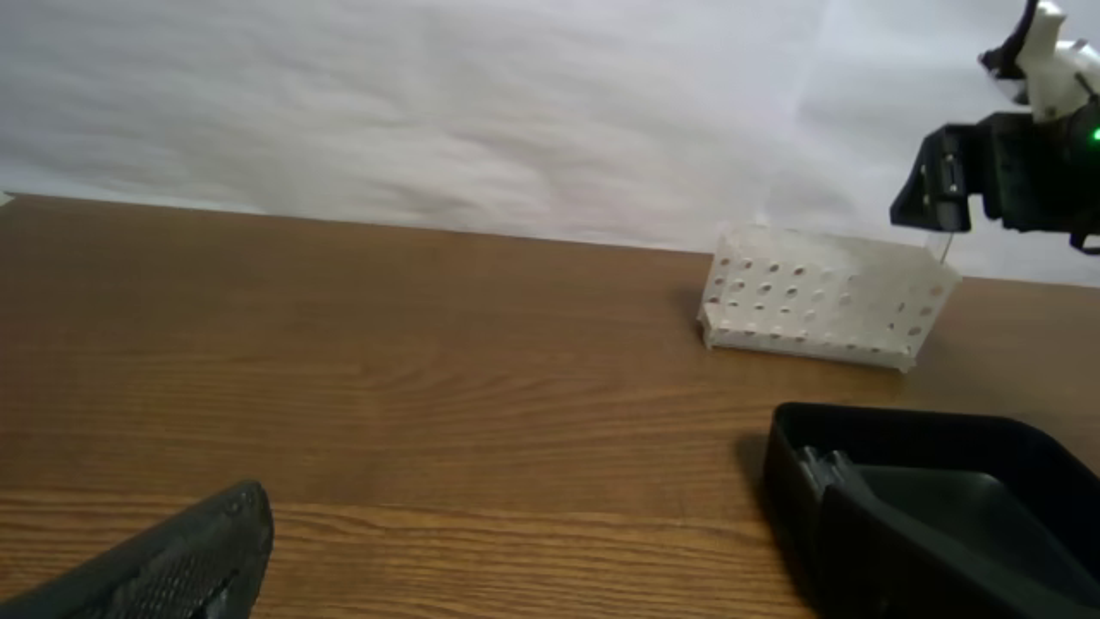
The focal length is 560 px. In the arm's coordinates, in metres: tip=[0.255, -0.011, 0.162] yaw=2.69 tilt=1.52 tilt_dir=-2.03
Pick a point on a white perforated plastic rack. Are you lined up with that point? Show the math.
White perforated plastic rack: at (815, 294)
Spot straight below the gripper: below the image
Error right in the image: about 0.235 m
Error up in the image: about 0.353 m
Image right, in the arm's axes = (cos(yaw), sin(yaw)) = (cos(2.69), sin(2.69)) = (-0.900, 0.436)
Image up, in the arm's axes = (-sin(yaw), cos(yaw)) = (-0.436, -0.900)
Move = error right * image right + error up * image up = 0.235 * (-0.900, 0.436) + 0.353 * (-0.436, -0.900) = (-0.365, -0.215) m
Goal = tip + move = (0.255, -0.011) + (-0.365, -0.215) = (-0.110, -0.226) m
Length of the move = sqrt((-0.365)^2 + (-0.215)^2) = 0.424 m
Lined up (within 0.02 m)? 0.424 >= 0.02, so no
